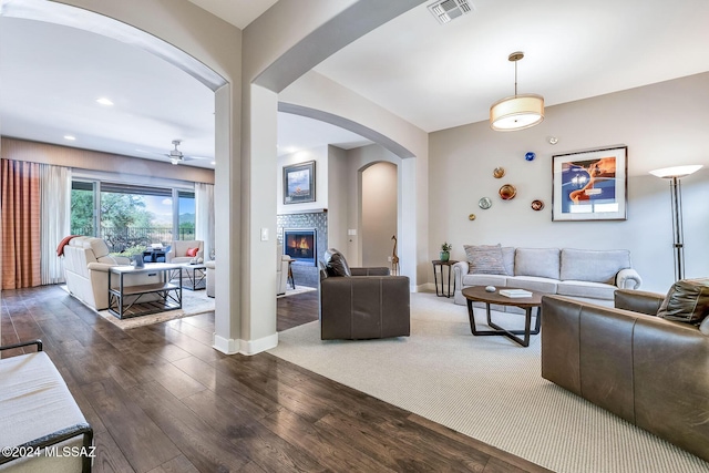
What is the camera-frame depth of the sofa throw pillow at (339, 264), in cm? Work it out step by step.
Edges: (333, 248), (333, 276)
Actual span parallel to the image plane ≈ 29.6 cm
Apparent span = 276 - 248 = 28 px
Focal length ≈ 300 px
Distance = focal length × actual span / apparent span = 300 × 29.6 / 28 = 317.1 cm
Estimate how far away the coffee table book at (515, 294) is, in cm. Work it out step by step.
Edges: (499, 293), (532, 293)
Actual span parallel to the image plane ≈ 33.8 cm
Apparent span = 532 - 499 = 33 px
Distance = focal length × actual span / apparent span = 300 × 33.8 / 33 = 307.3 cm
